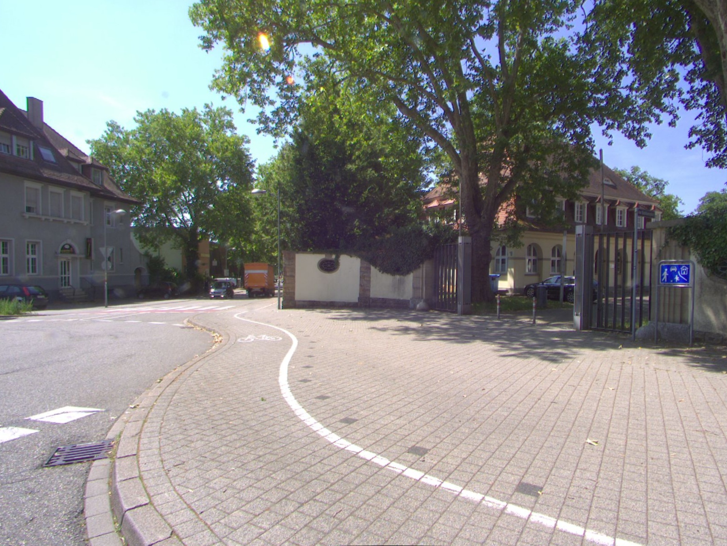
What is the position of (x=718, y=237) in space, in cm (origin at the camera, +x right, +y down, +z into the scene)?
(796, -76, 958)

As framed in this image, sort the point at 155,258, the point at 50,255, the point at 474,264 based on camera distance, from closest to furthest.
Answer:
the point at 474,264
the point at 50,255
the point at 155,258

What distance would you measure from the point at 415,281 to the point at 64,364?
14053 millimetres

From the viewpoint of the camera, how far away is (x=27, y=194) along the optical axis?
31.1 meters

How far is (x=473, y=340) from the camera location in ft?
35.5

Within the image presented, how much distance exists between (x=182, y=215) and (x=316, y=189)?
33.7 m

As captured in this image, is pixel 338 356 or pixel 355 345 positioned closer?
pixel 338 356

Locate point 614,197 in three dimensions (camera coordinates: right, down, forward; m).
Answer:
(19.53, -5.67, 33.79)

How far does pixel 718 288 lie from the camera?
9618 mm

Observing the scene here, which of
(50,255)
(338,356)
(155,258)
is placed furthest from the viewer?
(155,258)

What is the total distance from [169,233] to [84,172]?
10.8 metres

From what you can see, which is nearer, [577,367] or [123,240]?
[577,367]

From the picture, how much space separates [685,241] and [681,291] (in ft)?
3.80

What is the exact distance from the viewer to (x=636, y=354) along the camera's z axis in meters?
8.65

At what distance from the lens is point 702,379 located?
625 cm

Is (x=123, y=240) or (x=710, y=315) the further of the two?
(x=123, y=240)

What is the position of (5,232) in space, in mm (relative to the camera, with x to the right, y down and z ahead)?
(-22519, -2410, 29544)

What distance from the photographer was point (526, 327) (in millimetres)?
13794

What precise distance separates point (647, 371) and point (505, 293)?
21921 millimetres

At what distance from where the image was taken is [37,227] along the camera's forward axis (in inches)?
1250

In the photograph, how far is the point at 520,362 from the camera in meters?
7.78

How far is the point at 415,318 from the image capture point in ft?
53.6

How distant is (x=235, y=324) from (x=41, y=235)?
25295 mm
